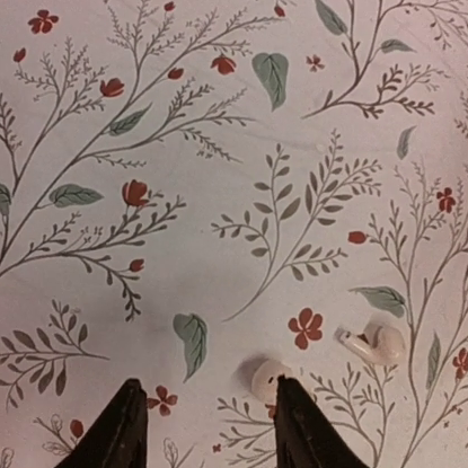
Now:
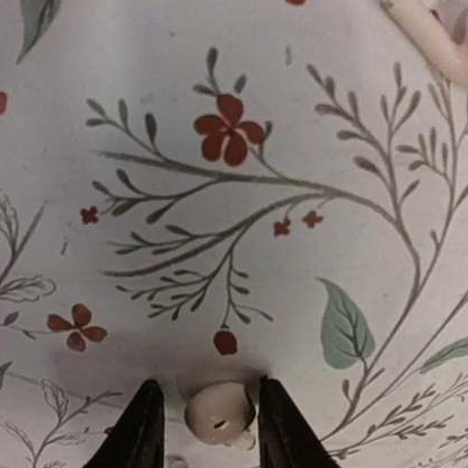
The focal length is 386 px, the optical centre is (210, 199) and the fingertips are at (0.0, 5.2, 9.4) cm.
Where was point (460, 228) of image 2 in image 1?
[393, 424]
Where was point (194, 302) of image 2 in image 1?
out of view
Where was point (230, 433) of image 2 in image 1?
out of view
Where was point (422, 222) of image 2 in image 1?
[371, 426]
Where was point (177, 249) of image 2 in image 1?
[258, 459]
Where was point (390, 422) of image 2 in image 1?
out of view
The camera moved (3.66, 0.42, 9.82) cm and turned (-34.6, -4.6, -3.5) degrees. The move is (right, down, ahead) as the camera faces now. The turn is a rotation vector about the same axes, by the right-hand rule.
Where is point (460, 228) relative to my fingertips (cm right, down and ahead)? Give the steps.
In image 1: (393, 424)
Lens distortion: too large to triangulate
Estimated depth ≈ 8.0 cm
Right of the camera ≈ 6.1 cm
Down from the camera ≈ 0.7 cm
Offset = (right, down, depth) − fingertips = (6.1, 0.7, 8.0) − (0.0, 5.2, 9.4) = (6.1, -4.5, -1.4) cm
If I closed now, would that point be between the fingertips? no
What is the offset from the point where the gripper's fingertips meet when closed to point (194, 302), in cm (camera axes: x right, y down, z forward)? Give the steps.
In image 1: out of view, so can't triangulate
Estimated depth ≈ 8.3 cm
Right of the camera = (x − centre x) × depth ÷ focal length = (194 − 210) × 8.3 ÷ 386 = -0.3 cm
Down from the camera = (y − centre y) × depth ÷ focal length = (302 − 199) × 8.3 ÷ 386 = 2.2 cm
Offset = (right, down, depth) − fingertips = (-0.3, 2.2, 8.3) − (0.0, 5.2, 9.4) = (-0.3, -3.0, -1.1) cm
If I closed now, would that point be between the fingertips? no
